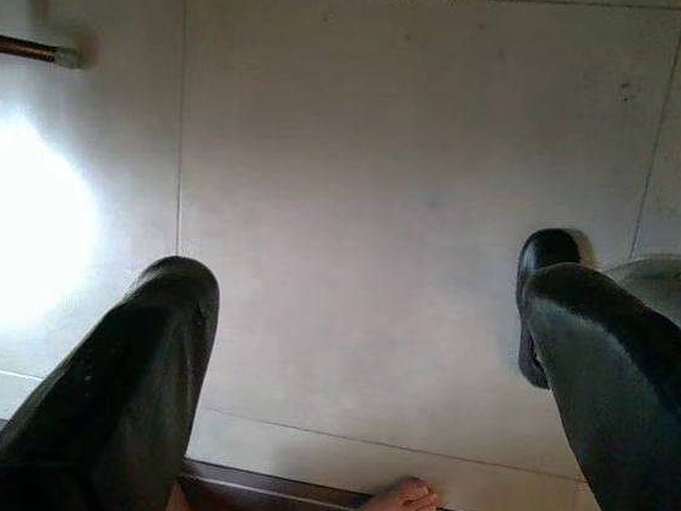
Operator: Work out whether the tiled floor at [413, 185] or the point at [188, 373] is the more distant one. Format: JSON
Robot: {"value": "tiled floor at [413, 185]"}
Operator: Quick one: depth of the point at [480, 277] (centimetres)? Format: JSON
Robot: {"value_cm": 62.4}
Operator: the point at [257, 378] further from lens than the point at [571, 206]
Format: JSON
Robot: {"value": true}
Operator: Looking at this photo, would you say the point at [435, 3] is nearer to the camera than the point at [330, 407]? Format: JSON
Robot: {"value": true}
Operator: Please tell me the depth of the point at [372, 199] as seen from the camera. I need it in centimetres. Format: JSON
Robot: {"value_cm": 63.0}
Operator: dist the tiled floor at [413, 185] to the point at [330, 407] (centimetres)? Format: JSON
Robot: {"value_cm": 32.6}
